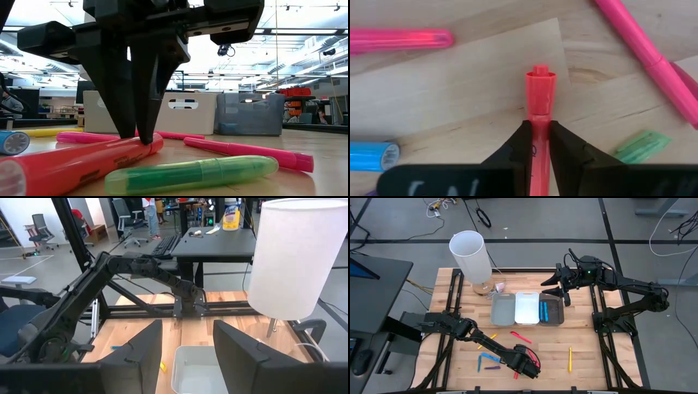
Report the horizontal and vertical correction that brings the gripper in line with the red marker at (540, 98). Left 0.2 cm and up 2.3 cm.
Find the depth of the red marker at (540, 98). 9.6 cm.
